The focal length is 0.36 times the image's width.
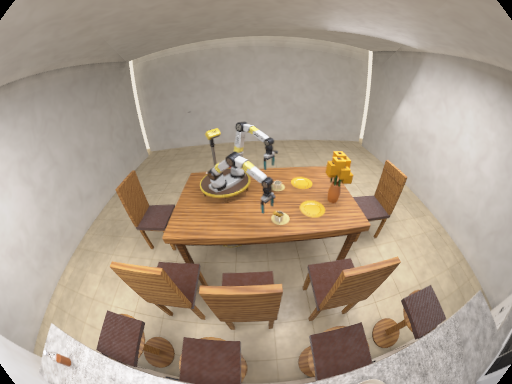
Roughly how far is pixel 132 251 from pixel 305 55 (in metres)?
5.98

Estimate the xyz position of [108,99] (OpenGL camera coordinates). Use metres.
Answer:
(-3.508, 2.200, -3.043)

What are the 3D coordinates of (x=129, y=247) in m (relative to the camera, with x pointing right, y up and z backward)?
(-1.970, -0.865, -2.340)

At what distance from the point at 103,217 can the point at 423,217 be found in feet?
20.88

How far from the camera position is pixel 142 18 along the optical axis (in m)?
1.31

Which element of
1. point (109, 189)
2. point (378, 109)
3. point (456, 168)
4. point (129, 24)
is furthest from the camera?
point (378, 109)

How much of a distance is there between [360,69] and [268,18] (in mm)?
3694

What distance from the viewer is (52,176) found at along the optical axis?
173.9cm

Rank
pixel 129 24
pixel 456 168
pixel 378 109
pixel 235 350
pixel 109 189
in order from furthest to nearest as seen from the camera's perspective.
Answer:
pixel 378 109 > pixel 109 189 > pixel 456 168 > pixel 129 24 > pixel 235 350

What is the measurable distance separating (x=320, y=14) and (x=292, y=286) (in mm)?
3799

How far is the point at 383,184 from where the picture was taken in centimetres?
214.9

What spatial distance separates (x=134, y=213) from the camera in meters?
2.01

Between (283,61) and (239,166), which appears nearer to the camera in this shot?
(239,166)

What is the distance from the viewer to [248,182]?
79.91 inches

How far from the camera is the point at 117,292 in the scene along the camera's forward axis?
5.588ft

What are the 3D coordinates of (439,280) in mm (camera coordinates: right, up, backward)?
(2621, -1264, -1494)

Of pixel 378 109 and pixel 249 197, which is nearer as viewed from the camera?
pixel 249 197

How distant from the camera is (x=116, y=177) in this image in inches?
143.77

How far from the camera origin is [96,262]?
202.5 cm

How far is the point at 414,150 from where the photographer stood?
118.27 inches

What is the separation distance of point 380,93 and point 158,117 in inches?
258.74

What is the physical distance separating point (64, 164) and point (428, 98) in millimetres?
7039

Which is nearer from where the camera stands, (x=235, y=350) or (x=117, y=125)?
(x=235, y=350)
